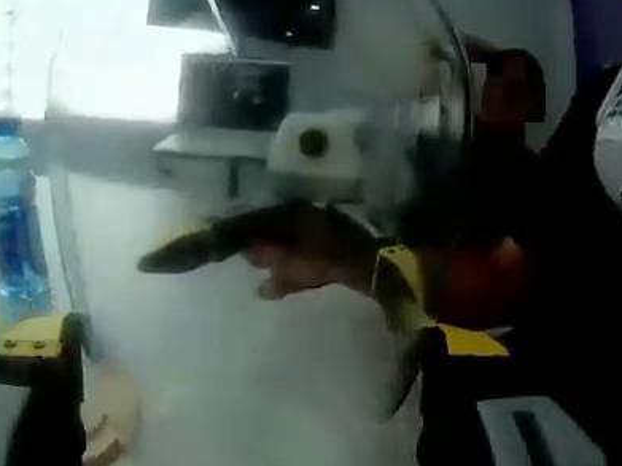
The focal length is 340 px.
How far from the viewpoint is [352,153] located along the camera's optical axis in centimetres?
24.3

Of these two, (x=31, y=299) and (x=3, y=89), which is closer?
(x=31, y=299)

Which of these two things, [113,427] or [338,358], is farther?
[338,358]

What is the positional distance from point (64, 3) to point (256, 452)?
169.8cm

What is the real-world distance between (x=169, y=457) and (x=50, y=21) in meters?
1.69

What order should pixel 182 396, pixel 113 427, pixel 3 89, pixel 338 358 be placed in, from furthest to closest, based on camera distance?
pixel 3 89, pixel 338 358, pixel 182 396, pixel 113 427

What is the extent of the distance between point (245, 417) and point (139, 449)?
86 mm

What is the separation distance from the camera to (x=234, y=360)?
0.975 feet

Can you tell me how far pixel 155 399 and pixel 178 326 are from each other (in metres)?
0.11

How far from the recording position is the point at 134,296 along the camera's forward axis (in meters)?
0.37

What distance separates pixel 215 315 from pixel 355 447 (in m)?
0.22

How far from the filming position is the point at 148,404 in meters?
0.22

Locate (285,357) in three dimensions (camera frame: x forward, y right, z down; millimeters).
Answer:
(312, -21, 121)

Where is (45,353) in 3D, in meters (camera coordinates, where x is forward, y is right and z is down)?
(0.063, -0.066, 0.035)

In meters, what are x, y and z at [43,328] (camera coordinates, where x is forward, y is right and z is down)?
(0.074, -0.076, 0.033)

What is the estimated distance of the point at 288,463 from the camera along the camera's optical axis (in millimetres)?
195

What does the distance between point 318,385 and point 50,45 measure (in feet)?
5.39

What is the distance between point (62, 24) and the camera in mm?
952

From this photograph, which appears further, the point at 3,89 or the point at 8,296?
the point at 3,89

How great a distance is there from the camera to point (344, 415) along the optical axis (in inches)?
9.61

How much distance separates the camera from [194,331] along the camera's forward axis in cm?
32.8

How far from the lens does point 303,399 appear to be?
0.26 m

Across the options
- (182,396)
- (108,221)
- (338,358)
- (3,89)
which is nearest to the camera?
(182,396)
